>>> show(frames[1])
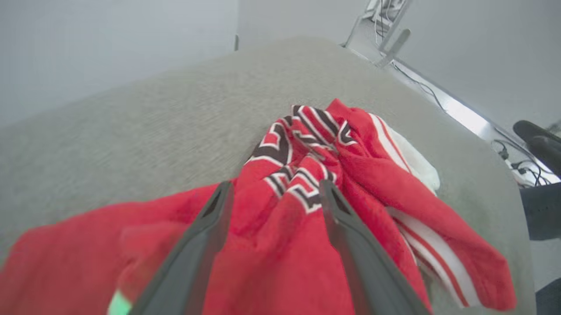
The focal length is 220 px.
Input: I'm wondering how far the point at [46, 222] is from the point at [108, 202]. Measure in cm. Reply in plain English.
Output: Taking depth into account, the point at [108, 202] and the point at [46, 222] are 3.6 cm apart.
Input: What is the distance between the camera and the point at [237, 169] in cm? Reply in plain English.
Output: The point at [237, 169] lies at roughly 19.4 cm from the camera.
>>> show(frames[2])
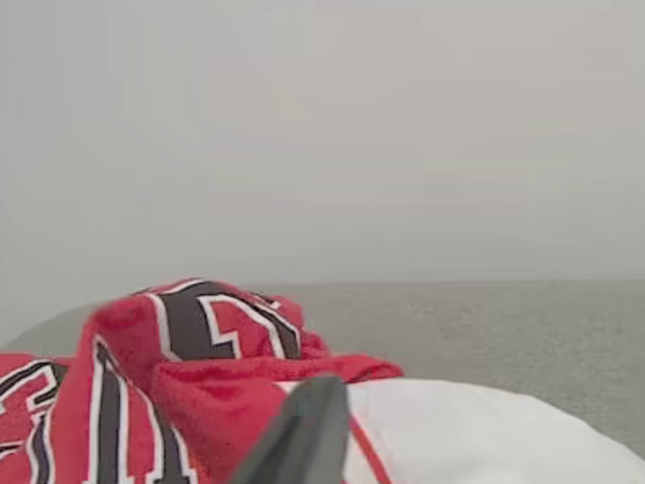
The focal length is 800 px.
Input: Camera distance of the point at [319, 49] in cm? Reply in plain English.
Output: In camera coordinates, the point at [319, 49] has a depth of 58.1 cm.
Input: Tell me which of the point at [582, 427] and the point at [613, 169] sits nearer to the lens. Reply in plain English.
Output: Checking the point at [582, 427] against the point at [613, 169], the one with less depth is the point at [582, 427].
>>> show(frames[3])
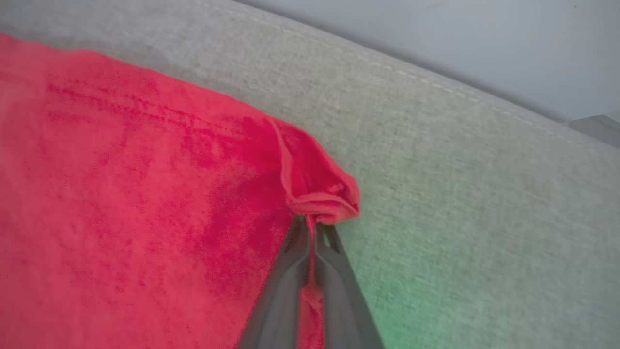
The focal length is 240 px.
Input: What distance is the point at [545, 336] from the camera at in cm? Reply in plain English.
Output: From where the picture was taken, the point at [545, 336] is about 12.5 cm away.
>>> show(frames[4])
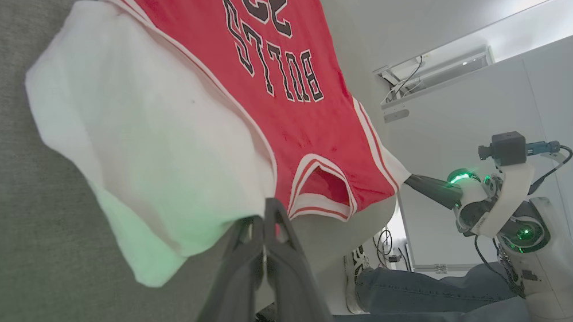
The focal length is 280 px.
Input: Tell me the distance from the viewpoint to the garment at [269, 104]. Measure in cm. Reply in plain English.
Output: From where the picture was taken, the garment at [269, 104] is about 24.2 cm away.
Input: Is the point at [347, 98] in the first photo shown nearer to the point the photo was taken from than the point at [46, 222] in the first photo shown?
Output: nope
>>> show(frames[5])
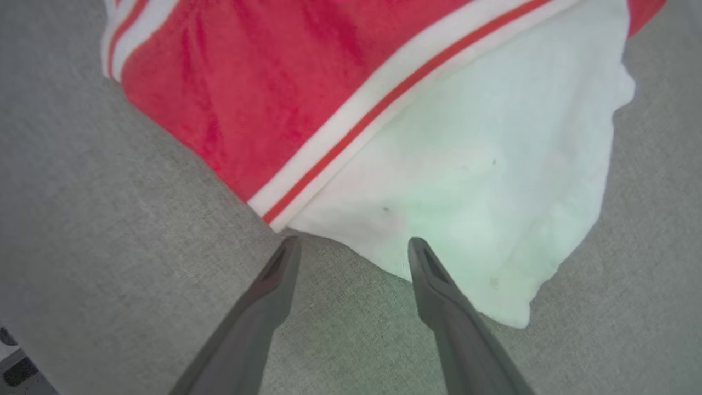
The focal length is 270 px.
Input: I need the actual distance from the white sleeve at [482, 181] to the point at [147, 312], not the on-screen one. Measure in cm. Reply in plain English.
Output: Between the white sleeve at [482, 181] and the point at [147, 312], the distance is 16.3 cm.
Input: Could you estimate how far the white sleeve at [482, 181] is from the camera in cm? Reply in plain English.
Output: From the viewpoint of this photo, the white sleeve at [482, 181] is 12.0 cm away.
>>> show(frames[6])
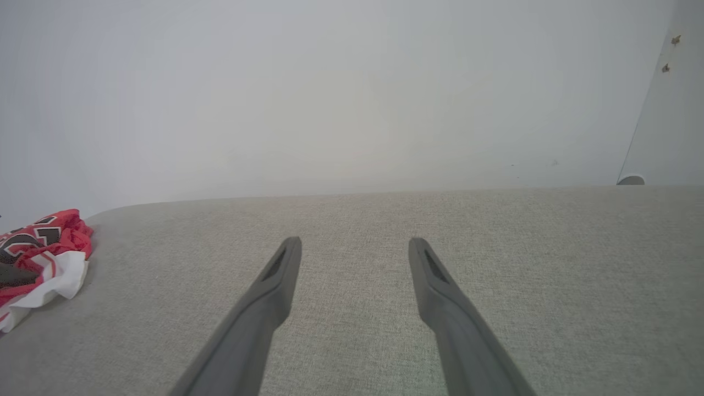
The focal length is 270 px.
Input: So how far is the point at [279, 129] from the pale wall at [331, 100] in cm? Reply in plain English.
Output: The actual distance between the point at [279, 129] and the pale wall at [331, 100] is close to 11.4 cm.
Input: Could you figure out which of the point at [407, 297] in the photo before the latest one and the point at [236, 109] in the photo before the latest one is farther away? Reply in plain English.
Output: When the point at [407, 297] in the photo before the latest one and the point at [236, 109] in the photo before the latest one are compared by camera distance, the farther is the point at [407, 297] in the photo before the latest one.
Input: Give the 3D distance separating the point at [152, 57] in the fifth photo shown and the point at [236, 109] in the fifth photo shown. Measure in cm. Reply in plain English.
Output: A straight line from the point at [152, 57] in the fifth photo shown to the point at [236, 109] in the fifth photo shown would be 4.0 cm long.
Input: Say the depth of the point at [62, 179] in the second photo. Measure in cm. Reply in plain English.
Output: The image puts the point at [62, 179] in the second photo at a depth of 69.8 cm.
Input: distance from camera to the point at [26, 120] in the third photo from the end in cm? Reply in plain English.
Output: Along the camera's viewing axis, the point at [26, 120] in the third photo from the end is 12.0 cm out.
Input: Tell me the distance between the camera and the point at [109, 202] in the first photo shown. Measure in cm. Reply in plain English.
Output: The camera sees the point at [109, 202] in the first photo shown at a depth of 15.0 cm.
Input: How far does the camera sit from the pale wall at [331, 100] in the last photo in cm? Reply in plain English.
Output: The pale wall at [331, 100] in the last photo appears at a camera distance of 45.4 cm.
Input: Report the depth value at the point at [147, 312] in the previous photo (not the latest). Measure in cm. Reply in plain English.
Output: The range from the camera to the point at [147, 312] in the previous photo (not the latest) is 12.1 cm.
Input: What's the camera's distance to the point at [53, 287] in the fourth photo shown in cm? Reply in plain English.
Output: From the lens, the point at [53, 287] in the fourth photo shown is about 12.4 cm away.
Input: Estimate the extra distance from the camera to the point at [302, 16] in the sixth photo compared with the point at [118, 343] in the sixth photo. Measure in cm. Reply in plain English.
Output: Relative to the point at [118, 343] in the sixth photo, the point at [302, 16] in the sixth photo is further back by 17.8 cm.
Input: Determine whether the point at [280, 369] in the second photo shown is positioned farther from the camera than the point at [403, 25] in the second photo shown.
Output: nope
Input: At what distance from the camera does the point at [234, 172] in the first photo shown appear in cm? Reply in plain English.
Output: The point at [234, 172] in the first photo shown sits 19.0 cm from the camera.
